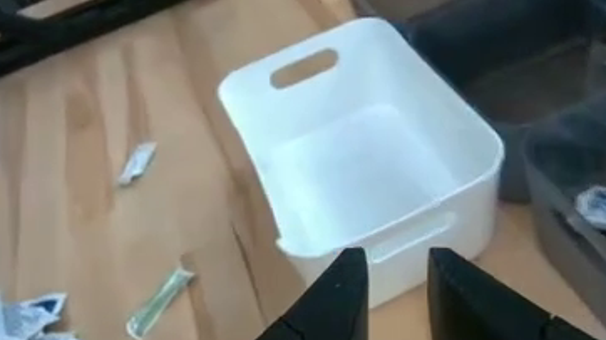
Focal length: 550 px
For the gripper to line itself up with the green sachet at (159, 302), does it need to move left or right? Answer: Left.
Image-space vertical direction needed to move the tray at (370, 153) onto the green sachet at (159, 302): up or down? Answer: Down.
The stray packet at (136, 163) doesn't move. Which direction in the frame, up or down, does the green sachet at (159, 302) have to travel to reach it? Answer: Up.
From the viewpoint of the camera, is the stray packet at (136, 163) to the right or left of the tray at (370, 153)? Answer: Left.
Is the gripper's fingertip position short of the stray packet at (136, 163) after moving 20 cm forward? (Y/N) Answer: Y.
